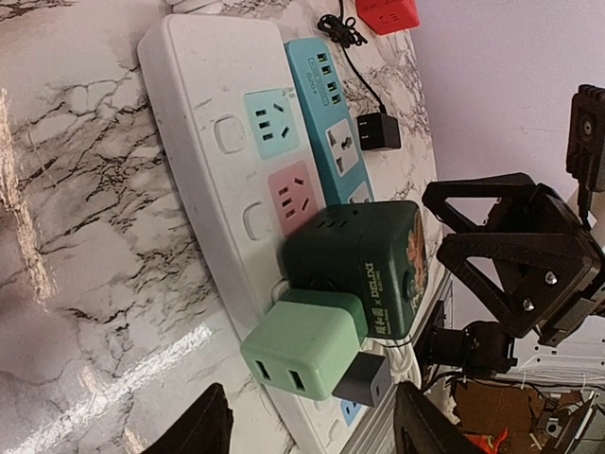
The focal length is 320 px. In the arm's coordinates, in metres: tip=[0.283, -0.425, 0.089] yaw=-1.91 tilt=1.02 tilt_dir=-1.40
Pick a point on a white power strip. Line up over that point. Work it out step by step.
White power strip: pixel (217, 76)
Where the gripper would land: (175, 344)
Gap right in the image ≈ 0.004 m
Gap up in the image ≈ 0.124 m
Image right, in the arm's axes = (cos(yaw), sin(yaw)) = (cos(-1.91), sin(-1.91)) = (-0.333, -0.943)
Image up, in the arm's axes = (-sin(yaw), cos(yaw)) = (0.943, -0.333)
Move = gap right × image right + gap up × image up = 0.004 × (-0.333, -0.943) + 0.124 × (0.943, -0.333) = (0.116, -0.045) m
New position = tip + move = (0.283, -0.425) + (0.116, -0.045) = (0.399, -0.470) m
Length of the move = √(0.116² + (-0.045)²) = 0.124 m
Already lined up (within 0.02 m)? 0.124 ≥ 0.02, so no
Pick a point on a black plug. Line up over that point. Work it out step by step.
Black plug: pixel (379, 128)
Where the gripper would land: (175, 344)
Gap right in the image ≈ 0.198 m
Gap up in the image ≈ 0.152 m
Image right, in the arm's axes = (cos(yaw), sin(yaw)) = (cos(-1.91), sin(-1.91)) = (-0.333, -0.943)
Image up, in the arm's axes = (-sin(yaw), cos(yaw)) = (0.943, -0.333)
Move = gap right × image right + gap up × image up = 0.198 × (-0.333, -0.943) + 0.152 × (0.943, -0.333) = (0.077, -0.237) m
New position = tip + move = (0.283, -0.425) + (0.077, -0.237) = (0.360, -0.662) m
Length of the move = √(0.077² + (-0.237)²) = 0.249 m
Already lined up (within 0.02 m)? 0.249 ≥ 0.02, so no
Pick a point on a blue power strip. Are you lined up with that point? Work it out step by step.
Blue power strip: pixel (335, 142)
Where the gripper would land: (175, 344)
Gap right in the image ≈ 0.101 m
Gap up in the image ≈ 0.114 m
Image right, in the arm's axes = (cos(yaw), sin(yaw)) = (cos(-1.91), sin(-1.91)) = (-0.333, -0.943)
Image up, in the arm's axes = (-sin(yaw), cos(yaw)) = (0.943, -0.333)
Move = gap right × image right + gap up × image up = 0.101 × (-0.333, -0.943) + 0.114 × (0.943, -0.333) = (0.074, -0.133) m
New position = tip + move = (0.283, -0.425) + (0.074, -0.133) = (0.357, -0.558) m
Length of the move = √(0.074² + (-0.133)²) = 0.152 m
Lined up (within 0.02 m)? 0.152 ≥ 0.02, so no
